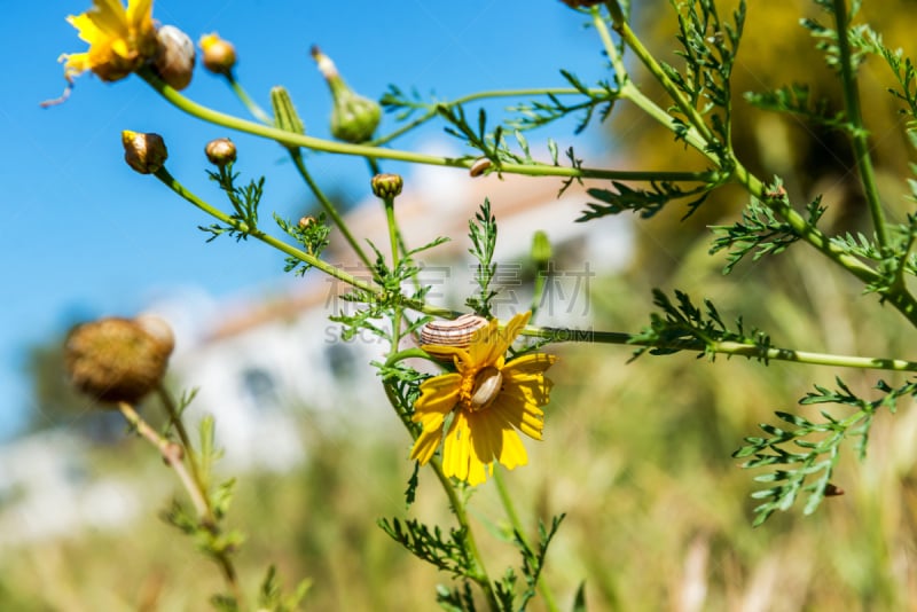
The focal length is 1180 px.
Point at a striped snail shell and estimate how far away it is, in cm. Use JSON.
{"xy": [453, 331], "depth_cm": 22.7}
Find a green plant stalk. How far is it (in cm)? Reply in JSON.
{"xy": [399, 156], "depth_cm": 22.0}
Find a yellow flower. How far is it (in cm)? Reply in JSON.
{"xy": [484, 405], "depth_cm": 24.1}
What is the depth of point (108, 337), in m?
0.357
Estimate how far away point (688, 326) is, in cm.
21.0
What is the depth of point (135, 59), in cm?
23.6
